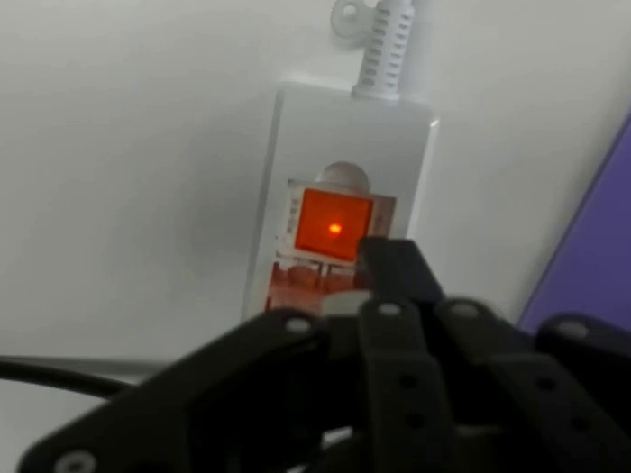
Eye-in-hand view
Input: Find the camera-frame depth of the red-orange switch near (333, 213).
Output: 202 millimeters
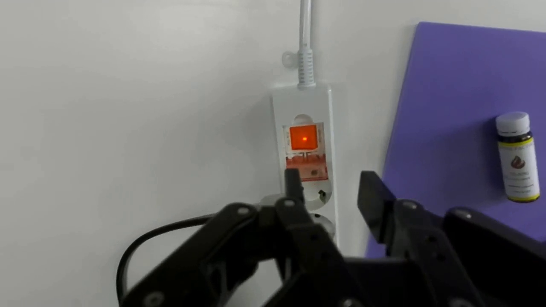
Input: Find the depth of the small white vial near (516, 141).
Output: 261 millimeters
